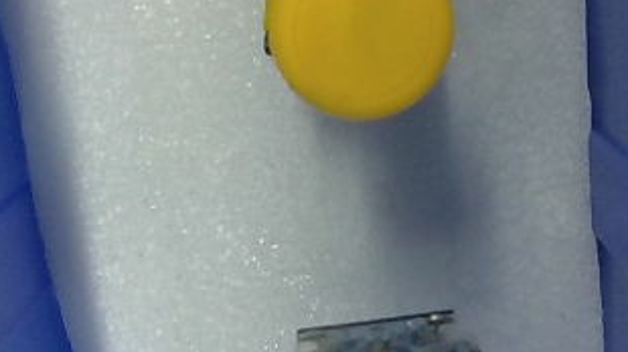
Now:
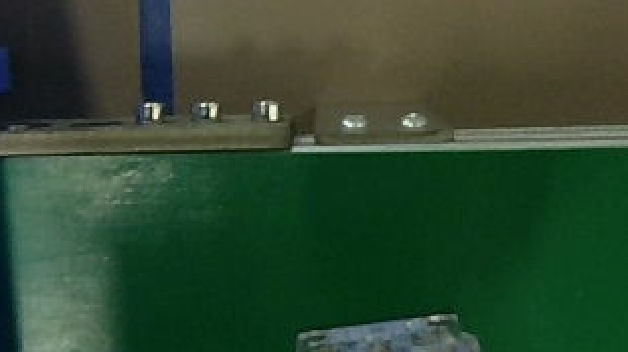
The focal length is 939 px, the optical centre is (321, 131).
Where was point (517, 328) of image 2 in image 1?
out of view
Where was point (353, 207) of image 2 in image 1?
out of view
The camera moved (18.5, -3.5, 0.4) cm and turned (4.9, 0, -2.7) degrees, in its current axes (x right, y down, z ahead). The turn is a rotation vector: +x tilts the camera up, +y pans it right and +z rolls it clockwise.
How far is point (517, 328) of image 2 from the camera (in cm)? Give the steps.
Same point in image 1: out of view, so can't triangulate
Estimated depth ≈ 23.0 cm
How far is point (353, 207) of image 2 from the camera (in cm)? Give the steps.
Same point in image 1: out of view, so can't triangulate
Estimated depth ≈ 22.6 cm
